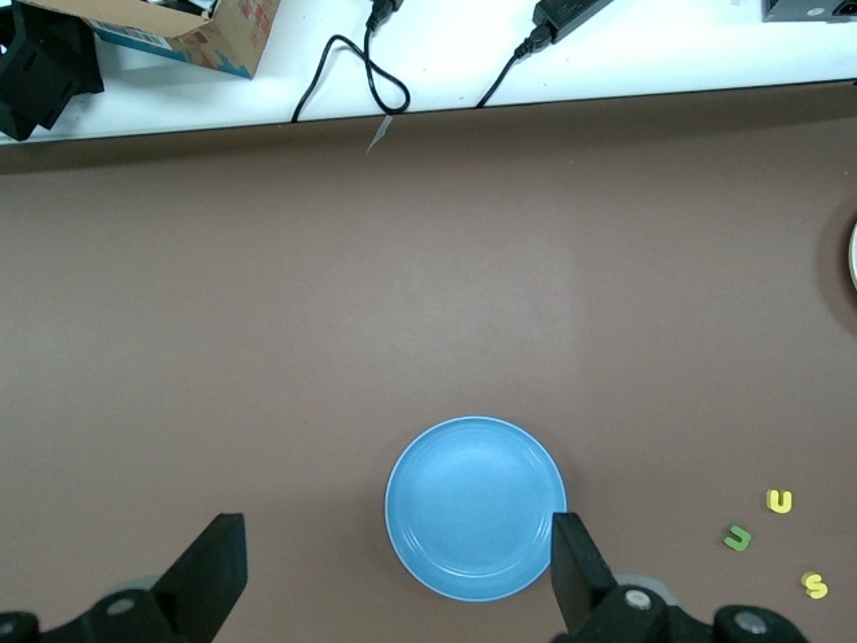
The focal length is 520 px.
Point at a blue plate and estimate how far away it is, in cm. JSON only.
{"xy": [474, 489], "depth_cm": 58.5}
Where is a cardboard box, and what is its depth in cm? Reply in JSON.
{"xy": [224, 40], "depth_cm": 58.2}
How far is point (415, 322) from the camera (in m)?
0.613
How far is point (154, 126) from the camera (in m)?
0.647
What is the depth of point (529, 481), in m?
0.583
